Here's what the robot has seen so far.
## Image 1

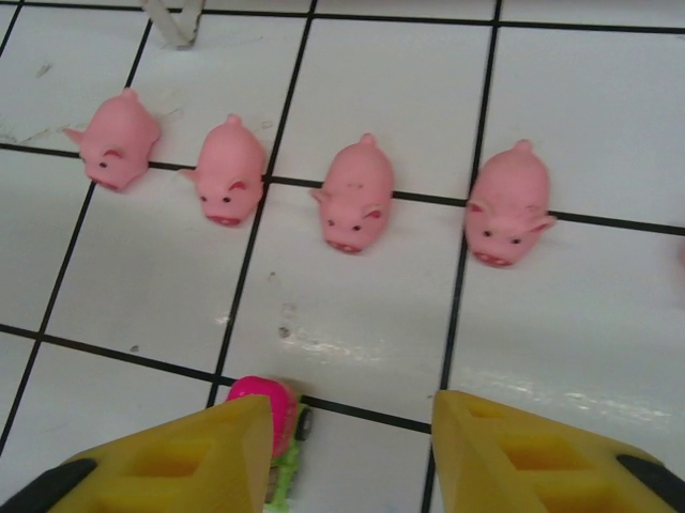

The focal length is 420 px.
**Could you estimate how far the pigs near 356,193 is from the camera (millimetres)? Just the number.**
178

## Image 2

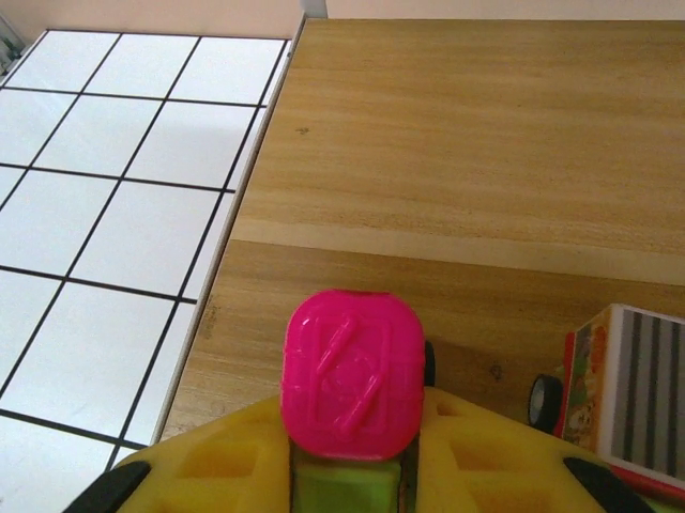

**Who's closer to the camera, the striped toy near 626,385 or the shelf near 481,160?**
striped toy

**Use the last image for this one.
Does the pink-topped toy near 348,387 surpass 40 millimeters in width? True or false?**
false

